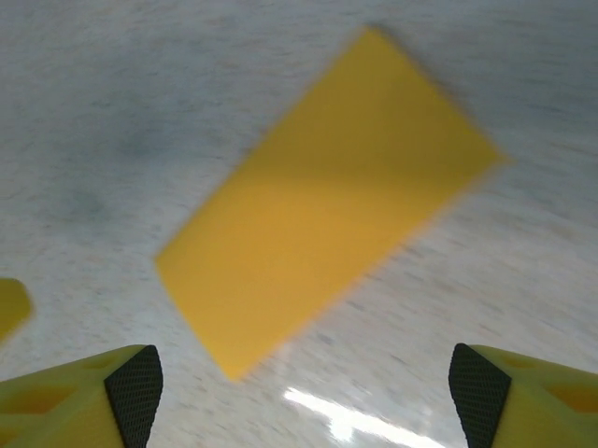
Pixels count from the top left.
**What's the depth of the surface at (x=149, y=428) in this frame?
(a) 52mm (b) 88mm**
(b)

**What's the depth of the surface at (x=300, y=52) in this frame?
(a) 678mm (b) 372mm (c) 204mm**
(c)

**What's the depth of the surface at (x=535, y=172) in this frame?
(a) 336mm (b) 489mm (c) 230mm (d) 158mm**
(d)

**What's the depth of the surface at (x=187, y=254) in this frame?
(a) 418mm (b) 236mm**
(b)

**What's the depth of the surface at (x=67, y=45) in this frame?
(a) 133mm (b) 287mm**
(b)

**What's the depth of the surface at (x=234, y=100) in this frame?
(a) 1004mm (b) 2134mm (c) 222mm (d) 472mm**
(c)

